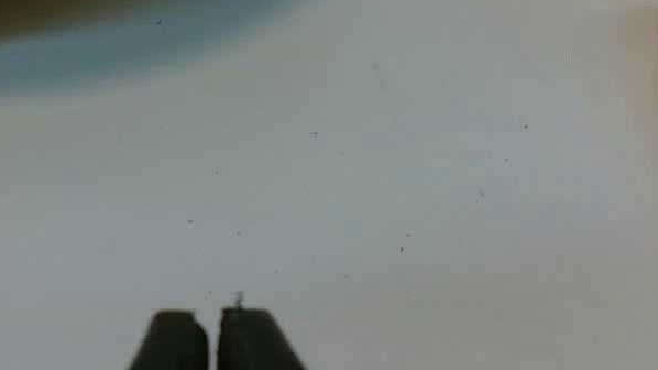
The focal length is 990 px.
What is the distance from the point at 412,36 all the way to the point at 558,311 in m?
0.134

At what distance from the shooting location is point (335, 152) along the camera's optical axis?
339 millimetres

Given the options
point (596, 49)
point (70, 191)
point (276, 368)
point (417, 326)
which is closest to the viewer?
point (276, 368)

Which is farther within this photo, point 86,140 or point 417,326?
point 86,140

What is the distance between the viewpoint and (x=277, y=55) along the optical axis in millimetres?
377

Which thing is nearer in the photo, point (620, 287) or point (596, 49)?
point (620, 287)

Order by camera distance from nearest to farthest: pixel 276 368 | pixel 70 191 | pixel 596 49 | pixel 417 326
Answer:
pixel 276 368, pixel 417 326, pixel 70 191, pixel 596 49

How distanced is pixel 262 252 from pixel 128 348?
0.052 metres

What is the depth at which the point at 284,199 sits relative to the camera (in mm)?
323

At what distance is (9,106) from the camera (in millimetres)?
356

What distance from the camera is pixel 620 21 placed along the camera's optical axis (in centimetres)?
39.0

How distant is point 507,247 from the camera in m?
0.309

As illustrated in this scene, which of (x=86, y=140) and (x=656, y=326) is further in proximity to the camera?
(x=86, y=140)

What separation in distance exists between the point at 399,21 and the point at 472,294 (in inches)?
5.32

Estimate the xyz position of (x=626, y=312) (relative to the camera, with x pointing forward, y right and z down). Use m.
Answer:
(0.293, 0.081, 0.035)

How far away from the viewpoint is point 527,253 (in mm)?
308

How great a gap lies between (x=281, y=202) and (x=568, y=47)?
129 millimetres

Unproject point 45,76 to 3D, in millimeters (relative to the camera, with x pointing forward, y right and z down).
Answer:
(368, -108, -41)

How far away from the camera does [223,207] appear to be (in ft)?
1.050

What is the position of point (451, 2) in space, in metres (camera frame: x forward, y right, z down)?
(0.400, 0.048, -0.072)

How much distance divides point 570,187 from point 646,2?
0.359ft

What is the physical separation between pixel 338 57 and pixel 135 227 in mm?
109

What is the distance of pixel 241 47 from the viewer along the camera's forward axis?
380 millimetres
